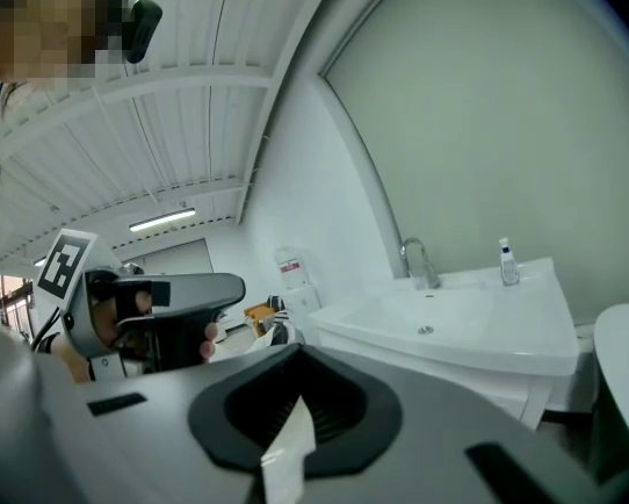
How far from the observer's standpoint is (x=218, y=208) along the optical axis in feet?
11.936

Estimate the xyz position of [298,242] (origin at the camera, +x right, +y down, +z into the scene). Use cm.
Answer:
(-17.2, -10.9, 191.0)

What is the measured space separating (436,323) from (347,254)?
78.2cm

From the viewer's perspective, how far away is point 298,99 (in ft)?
4.168

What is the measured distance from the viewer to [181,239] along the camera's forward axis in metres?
3.688

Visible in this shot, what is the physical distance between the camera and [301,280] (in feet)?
6.039

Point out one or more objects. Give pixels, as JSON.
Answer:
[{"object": "pale strip", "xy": [287, 453]}]

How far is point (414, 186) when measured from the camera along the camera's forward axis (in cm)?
89.2

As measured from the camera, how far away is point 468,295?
0.542 m

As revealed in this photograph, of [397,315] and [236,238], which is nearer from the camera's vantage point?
[397,315]

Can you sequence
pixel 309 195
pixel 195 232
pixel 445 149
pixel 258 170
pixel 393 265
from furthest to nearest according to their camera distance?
1. pixel 195 232
2. pixel 258 170
3. pixel 309 195
4. pixel 393 265
5. pixel 445 149

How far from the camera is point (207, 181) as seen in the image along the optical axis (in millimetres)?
2510

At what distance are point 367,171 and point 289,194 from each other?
0.988 metres

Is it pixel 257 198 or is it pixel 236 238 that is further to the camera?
pixel 236 238

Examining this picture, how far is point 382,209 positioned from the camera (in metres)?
1.046

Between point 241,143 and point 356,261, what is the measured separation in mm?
2178

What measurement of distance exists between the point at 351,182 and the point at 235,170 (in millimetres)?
2305

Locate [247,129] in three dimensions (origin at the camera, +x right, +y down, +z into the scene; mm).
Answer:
(-823, -1545, 1881)
